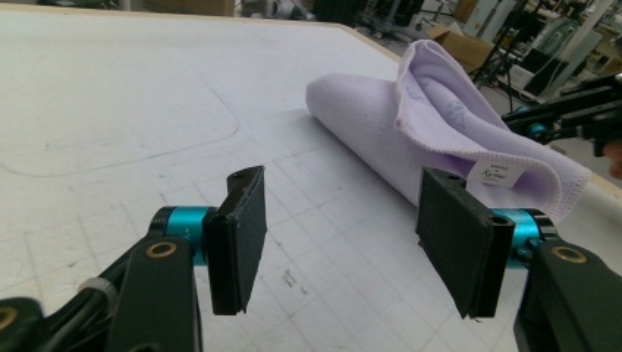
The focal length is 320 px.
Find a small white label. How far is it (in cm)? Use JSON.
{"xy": [490, 172], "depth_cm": 19.8}
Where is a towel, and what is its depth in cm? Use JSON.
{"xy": [417, 122], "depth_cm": 21.2}
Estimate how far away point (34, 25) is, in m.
0.274
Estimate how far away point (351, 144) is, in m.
0.252
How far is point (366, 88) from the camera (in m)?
0.244
